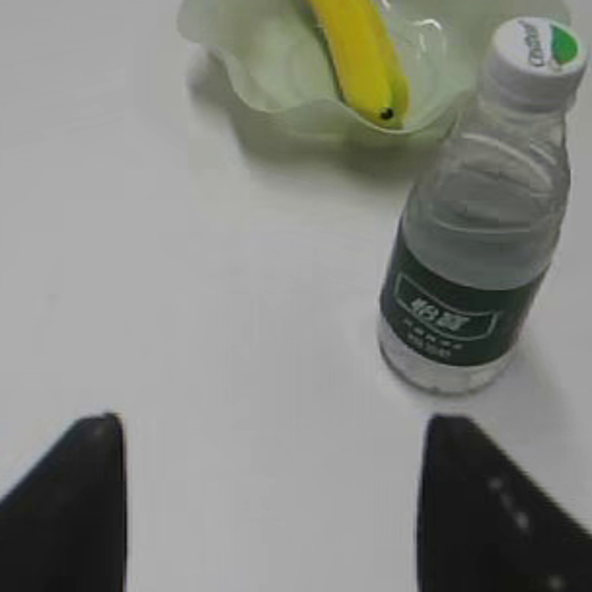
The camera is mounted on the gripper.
[request] If a report wrongly lists one of the bottle at (480, 219) or the white cap at (536, 57) as the smaller, which one does it list?
[reply] the bottle
[request] Which would need the smaller protective sleeve, the bottle at (480, 219) or the white cap at (536, 57)?
[reply] the white cap
[request] If you widened the canvas to add room next to the banana on the side away from the bottle at (480, 219), which edge would you extend, left or right?
[reply] left
[request] Would the bottle at (480, 219) lead if the banana and the bottle at (480, 219) got reeled in toward the camera together?
[reply] yes
[request] In a depth map coloured red for near and blue for far, would the banana be redder than the bottle at (480, 219)?
[reply] no
[request] If the banana were nudged slightly to the right in the image, would the gap between it and the bottle at (480, 219) in the photo shrink?
[reply] yes
